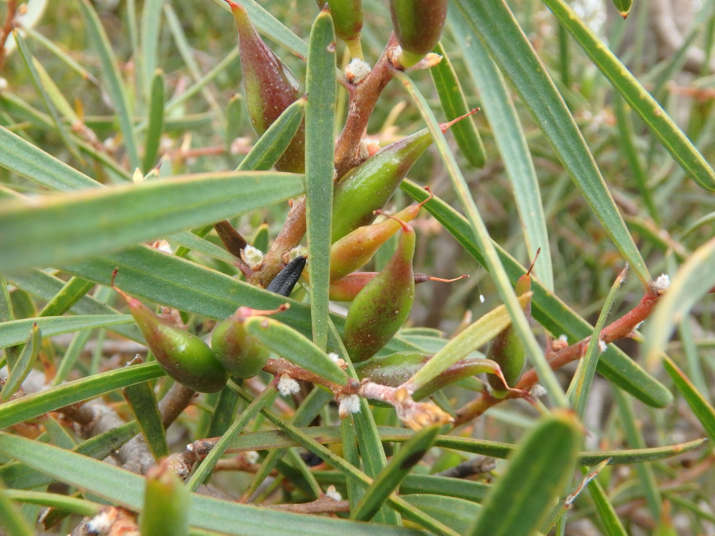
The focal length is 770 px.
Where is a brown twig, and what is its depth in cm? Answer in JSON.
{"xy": [566, 356], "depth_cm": 10.8}
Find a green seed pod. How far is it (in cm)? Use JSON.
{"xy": [382, 303], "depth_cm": 8.9}
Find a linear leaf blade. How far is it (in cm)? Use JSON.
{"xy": [509, 145], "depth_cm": 10.5}
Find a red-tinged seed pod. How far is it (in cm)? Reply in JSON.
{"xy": [510, 344], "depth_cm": 10.2}
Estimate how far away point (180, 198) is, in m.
0.067
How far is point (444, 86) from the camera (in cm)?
11.3
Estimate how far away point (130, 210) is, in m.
0.063
